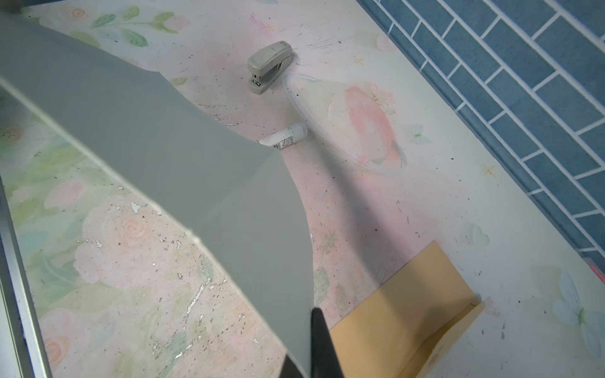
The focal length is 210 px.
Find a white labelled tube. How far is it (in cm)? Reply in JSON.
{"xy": [287, 135], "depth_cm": 33.5}
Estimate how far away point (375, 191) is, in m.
0.35
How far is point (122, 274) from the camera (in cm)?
25.9
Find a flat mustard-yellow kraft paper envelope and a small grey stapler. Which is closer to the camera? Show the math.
Flat mustard-yellow kraft paper envelope: pixel (409, 311), depth: about 30.0 cm
Small grey stapler: pixel (270, 65), depth: about 36.3 cm
Comparison: 30.0 < 36.3
Closer: flat mustard-yellow kraft paper envelope
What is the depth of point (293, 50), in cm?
43.3
